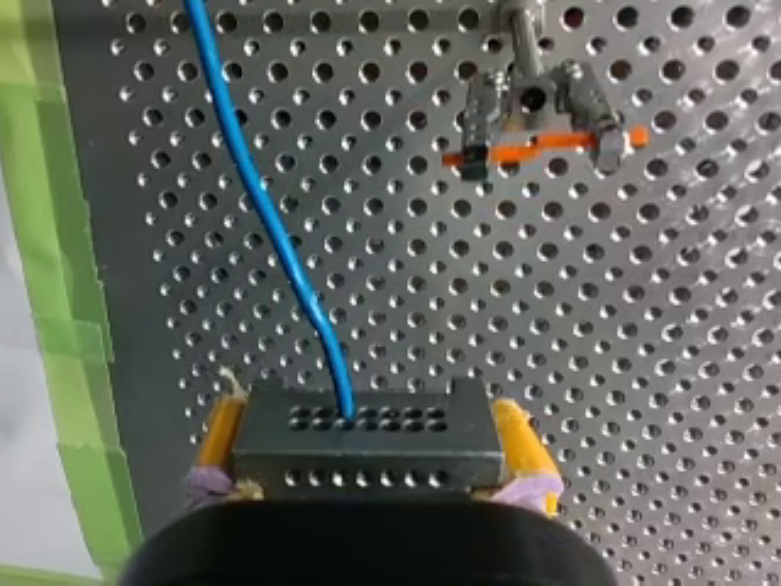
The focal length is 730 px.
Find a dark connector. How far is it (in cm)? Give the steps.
Location: (364, 460)
Edge pixels: (230, 438), (496, 438)
Span in pixels = 496 - 230 = 266 px
Actual span ≈ 4.1 cm
Distance from the camera = focal length * actual span / span in pixels = 730 * 4.1 / 266 = 11.3 cm
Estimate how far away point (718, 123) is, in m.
0.301
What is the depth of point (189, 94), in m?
0.326
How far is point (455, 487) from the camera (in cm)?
11.2
